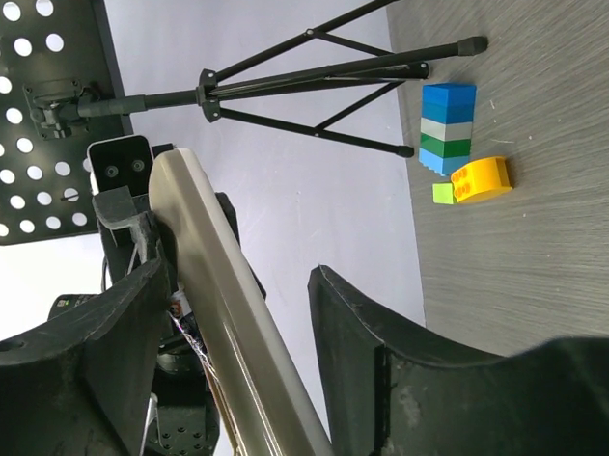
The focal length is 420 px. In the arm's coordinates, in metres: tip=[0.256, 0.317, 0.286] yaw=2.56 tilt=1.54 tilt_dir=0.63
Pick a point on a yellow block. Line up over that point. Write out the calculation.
Yellow block: at (482, 178)
Going straight down, the gripper lands at: (238, 273)
Error right in the image ≈ 0.094 m
Error up in the image ≈ -0.253 m, ignoring height (the point only appears above the landing spot because of the viewpoint)
Image right, in the arm's axes = (cos(yaw), sin(yaw)) = (cos(2.56), sin(2.56)) = (-0.836, 0.549)
Image up, in the arm's axes = (-sin(yaw), cos(yaw)) = (-0.549, -0.836)
Move = error right * image right + error up * image up = 0.094 * (-0.836, 0.549) + (-0.253) * (-0.549, -0.836) = (0.060, 0.263) m
New position = tip + move = (0.256, 0.317) + (0.060, 0.263) = (0.316, 0.580) m
Distance to move = sqrt(0.060^2 + 0.263^2) = 0.270 m
Lined up to begin with (within 0.02 m)? 0.270 >= 0.02, so no
